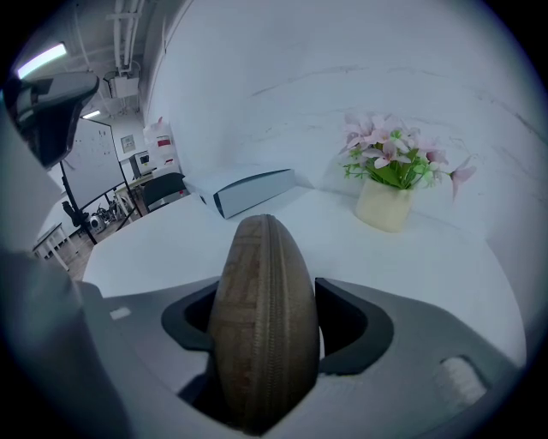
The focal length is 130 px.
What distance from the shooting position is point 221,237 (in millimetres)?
210

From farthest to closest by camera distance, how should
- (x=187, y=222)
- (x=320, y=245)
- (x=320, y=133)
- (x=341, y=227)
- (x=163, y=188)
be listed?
(x=163, y=188) > (x=320, y=133) > (x=187, y=222) > (x=341, y=227) > (x=320, y=245)

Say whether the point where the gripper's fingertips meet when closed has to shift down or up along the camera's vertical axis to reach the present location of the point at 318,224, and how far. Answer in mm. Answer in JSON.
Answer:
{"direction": "up", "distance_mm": 38}

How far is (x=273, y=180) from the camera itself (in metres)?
0.314

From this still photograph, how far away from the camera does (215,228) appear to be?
0.234 metres

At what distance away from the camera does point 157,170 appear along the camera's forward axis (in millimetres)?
981

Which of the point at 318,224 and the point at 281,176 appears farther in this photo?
the point at 281,176

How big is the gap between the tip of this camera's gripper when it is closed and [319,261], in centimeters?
8.1

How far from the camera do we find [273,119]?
0.344m

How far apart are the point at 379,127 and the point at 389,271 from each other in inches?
7.65

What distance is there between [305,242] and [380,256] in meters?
0.111

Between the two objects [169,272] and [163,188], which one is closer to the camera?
[169,272]

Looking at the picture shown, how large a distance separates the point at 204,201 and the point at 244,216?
4.51 inches

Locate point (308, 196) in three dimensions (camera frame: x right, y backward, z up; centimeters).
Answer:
(8.8, -32.2, 4.9)

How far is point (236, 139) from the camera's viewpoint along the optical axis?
0.479 metres

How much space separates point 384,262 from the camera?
0.135 metres

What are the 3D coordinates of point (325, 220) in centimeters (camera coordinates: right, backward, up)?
(9.5, -22.8, -0.9)

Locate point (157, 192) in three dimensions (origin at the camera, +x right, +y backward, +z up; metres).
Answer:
(-0.971, -0.845, 0.195)

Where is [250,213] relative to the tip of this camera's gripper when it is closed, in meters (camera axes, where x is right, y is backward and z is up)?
(-0.044, -0.167, 0.059)

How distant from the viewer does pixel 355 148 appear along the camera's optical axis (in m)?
0.175

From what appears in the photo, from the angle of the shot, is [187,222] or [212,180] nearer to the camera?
[187,222]

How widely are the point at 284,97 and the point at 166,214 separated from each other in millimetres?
469

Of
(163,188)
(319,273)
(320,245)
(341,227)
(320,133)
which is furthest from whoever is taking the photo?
(163,188)

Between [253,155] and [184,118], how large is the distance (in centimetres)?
77.1

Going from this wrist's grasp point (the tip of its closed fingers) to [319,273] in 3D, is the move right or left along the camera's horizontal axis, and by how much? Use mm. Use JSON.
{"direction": "right", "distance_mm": 60}

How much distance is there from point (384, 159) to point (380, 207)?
7.8 cm

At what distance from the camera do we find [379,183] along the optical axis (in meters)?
0.165
